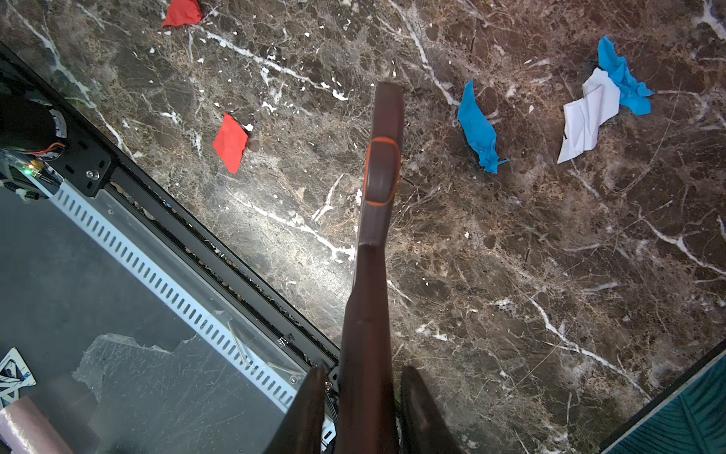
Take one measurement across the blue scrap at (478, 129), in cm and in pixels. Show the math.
Actual size: about 9.2 cm
Endpoints: (463, 96), (497, 171)
Apparent size = sqrt((497 - 463)^2 + (171 - 96)^2) = 82 px
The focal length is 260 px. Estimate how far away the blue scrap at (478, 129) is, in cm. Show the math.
Depth = focal length * actual size / apparent size = 260 * 9.2 / 82 = 29.2 cm
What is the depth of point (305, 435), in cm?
6.1
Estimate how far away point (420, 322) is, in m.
0.349
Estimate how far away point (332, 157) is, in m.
0.334
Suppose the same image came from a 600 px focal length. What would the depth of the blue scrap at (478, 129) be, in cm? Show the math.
Depth = focal length * actual size / apparent size = 600 * 9.2 / 82 = 67.3 cm
